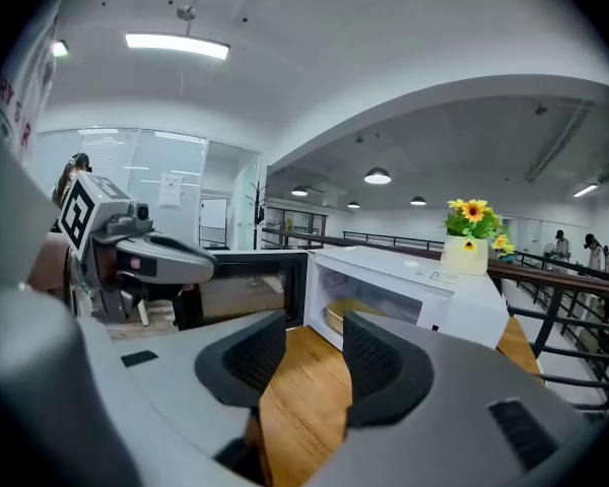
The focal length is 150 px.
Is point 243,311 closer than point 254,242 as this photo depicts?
Yes

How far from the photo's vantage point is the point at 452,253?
0.245 metres

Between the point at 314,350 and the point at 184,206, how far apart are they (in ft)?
8.736

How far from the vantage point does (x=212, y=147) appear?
7.169 feet

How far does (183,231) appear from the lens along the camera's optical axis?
2.105m

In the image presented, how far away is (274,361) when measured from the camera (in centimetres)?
8.1

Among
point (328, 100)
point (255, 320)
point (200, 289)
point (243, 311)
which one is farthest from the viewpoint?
point (328, 100)

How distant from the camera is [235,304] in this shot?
37.0 centimetres

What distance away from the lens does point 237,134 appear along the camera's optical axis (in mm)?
2140

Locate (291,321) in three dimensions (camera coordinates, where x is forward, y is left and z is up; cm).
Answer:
(43.2, 4.0, -23.2)

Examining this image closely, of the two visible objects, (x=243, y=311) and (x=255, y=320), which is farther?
(x=243, y=311)

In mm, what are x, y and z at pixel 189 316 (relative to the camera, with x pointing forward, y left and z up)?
(316, 288, -181)

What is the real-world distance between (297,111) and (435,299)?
2.755m

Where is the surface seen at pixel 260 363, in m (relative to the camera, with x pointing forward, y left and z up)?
(0.068, 0.024, -0.063)

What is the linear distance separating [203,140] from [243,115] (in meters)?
0.807

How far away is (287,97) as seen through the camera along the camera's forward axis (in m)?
1.953

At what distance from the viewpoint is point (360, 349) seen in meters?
0.077

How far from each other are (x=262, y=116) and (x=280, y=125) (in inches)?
15.50

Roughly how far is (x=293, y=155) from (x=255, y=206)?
102.2 centimetres

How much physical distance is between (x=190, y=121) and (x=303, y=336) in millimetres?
3087

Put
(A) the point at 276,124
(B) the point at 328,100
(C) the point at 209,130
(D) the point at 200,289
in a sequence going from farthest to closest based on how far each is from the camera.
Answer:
1. (A) the point at 276,124
2. (C) the point at 209,130
3. (B) the point at 328,100
4. (D) the point at 200,289

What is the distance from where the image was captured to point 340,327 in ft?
1.162

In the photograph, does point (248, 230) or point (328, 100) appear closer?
point (328, 100)
